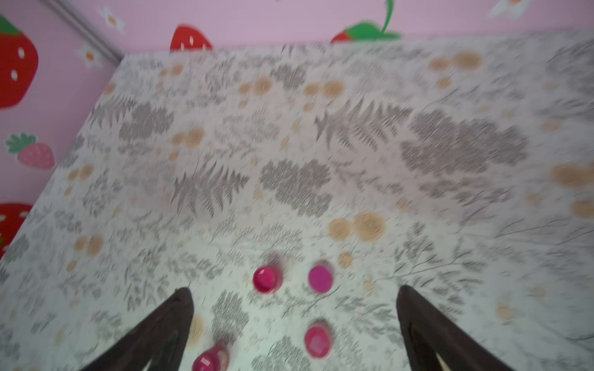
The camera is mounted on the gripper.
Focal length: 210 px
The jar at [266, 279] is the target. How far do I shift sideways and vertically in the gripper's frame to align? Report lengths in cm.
left by 3.9, down by 15.1
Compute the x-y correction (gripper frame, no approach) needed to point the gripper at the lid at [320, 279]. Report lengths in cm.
right by 3.4, down by 14.2
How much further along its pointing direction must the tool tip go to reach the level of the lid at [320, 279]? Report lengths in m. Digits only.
0.130
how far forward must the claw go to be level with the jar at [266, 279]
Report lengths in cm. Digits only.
13.7
